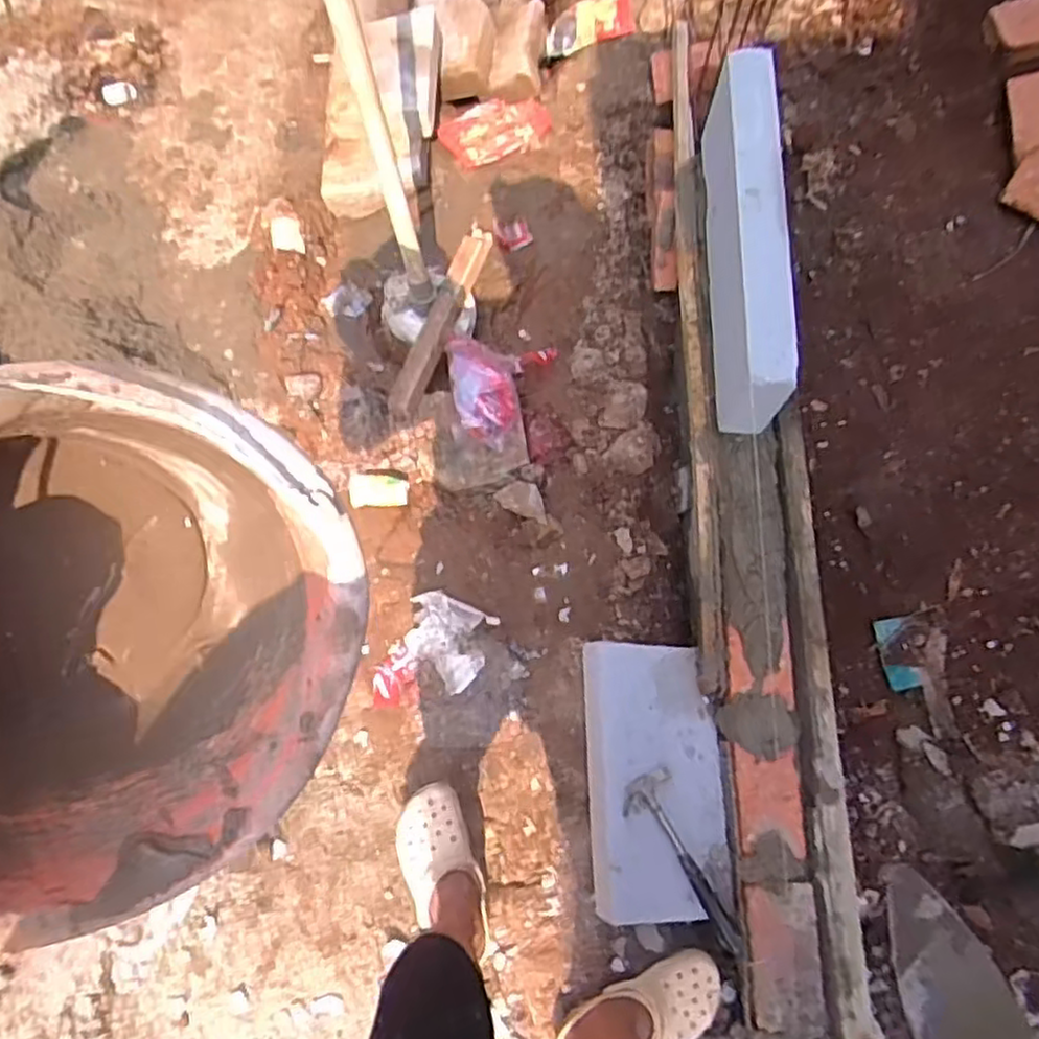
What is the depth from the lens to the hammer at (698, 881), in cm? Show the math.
Edge pixels: (651, 772), (736, 960)
Real span parallel to the image plane ≈ 31.4 cm
Span in pixels = √((736 − 651)² + (960 − 772)²) = 206 px
Focal length ≈ 740 px
Depth = focal length × real span ÷ span in pixels = 740 × 31.4 ÷ 206 = 112.8 cm
